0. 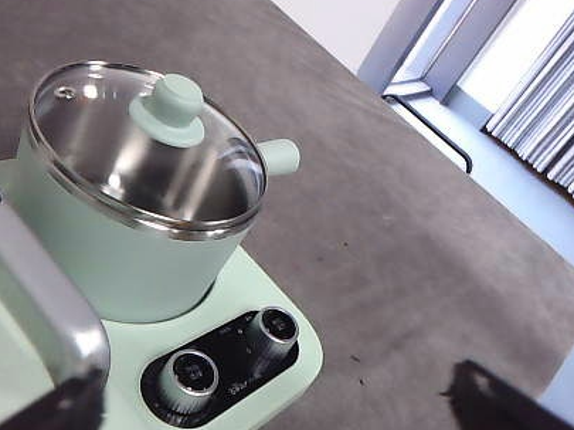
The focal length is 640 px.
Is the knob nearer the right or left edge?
Left.
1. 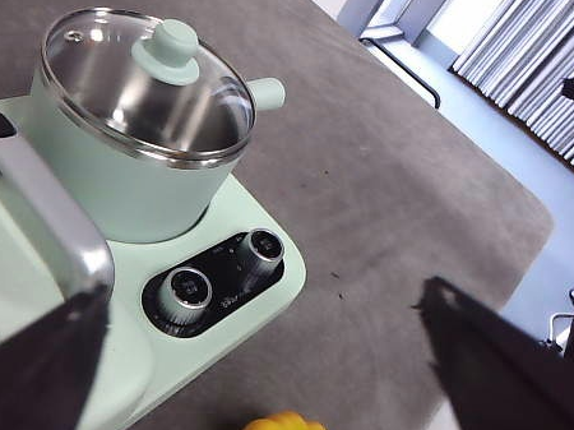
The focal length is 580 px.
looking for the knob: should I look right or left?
Left.
